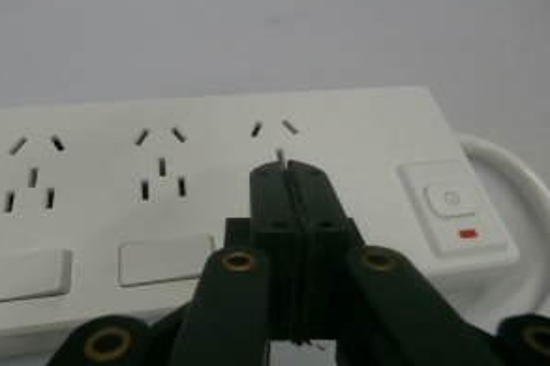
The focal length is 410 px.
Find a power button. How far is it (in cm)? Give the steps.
Location: (451, 196)
Edge pixels: (428, 200), (473, 200)
Apparent size = 473 - 428 = 45 px
True size ~ 1.7 cm
Distance from the camera = focal length * true size / apparent size = 410 * 1.7 / 45 = 15.5 cm
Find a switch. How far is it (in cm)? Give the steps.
Location: (17, 276)
Edge pixels: (13, 256), (18, 299)
Apparent size = sqrt((18 - 13)**2 + (299 - 256)**2) = 43 px
True size ~ 1.3 cm
Distance from the camera = focal length * true size / apparent size = 410 * 1.3 / 43 = 12.4 cm
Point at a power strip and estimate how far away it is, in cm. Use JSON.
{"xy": [49, 213], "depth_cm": 13.3}
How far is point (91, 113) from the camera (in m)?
0.158
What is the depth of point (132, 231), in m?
0.132
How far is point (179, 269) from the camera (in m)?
0.126
